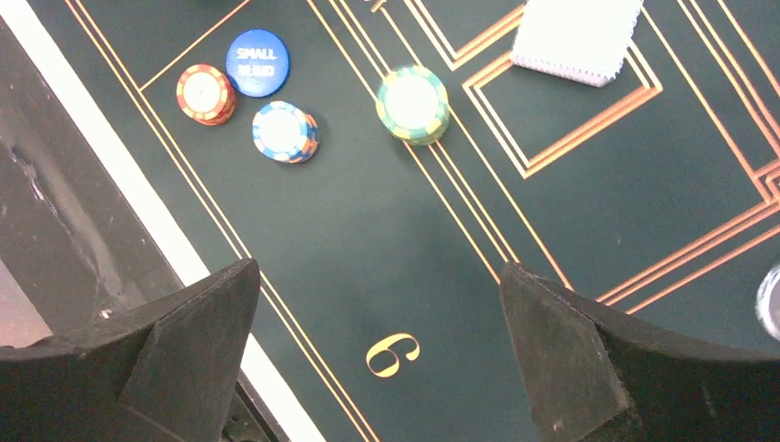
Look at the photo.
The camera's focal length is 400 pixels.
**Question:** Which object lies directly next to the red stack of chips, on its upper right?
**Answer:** The blue "small blind" button

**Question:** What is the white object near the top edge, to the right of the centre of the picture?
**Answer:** A stack of playing cards

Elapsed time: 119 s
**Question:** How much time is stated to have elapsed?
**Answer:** 119 seconds

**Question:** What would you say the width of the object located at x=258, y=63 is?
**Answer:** 5.0 centimetres

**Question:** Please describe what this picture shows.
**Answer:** The picture shows two dark gripper fingers above a dark green card table with gold lines, on which stacks of poker chips, a blue button and a white block-like stack of what appear to be cards are placed.

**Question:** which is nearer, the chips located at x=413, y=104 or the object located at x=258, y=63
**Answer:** the chips

